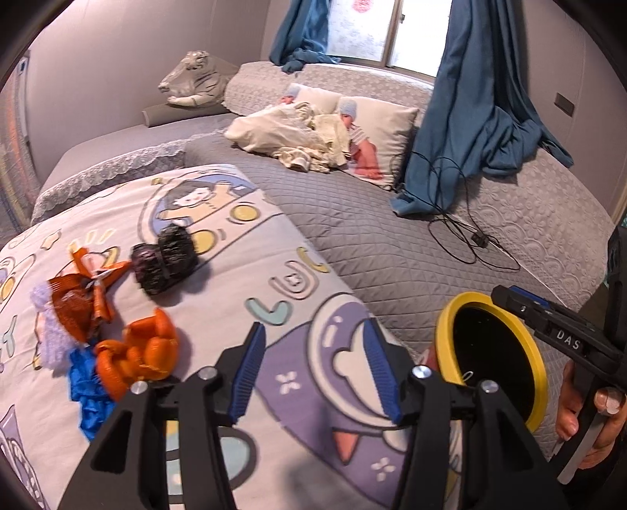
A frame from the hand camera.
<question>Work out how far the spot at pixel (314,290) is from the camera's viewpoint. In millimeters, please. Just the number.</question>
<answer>274</answer>
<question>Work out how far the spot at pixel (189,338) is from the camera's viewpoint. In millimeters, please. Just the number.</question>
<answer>204</answer>
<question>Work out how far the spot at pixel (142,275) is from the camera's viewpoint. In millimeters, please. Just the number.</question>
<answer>207</answer>
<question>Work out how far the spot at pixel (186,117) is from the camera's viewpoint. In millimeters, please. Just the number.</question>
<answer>1420</answer>
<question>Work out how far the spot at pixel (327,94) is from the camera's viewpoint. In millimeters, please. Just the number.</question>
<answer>977</answer>
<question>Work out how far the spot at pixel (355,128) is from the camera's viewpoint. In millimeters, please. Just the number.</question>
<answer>865</answer>
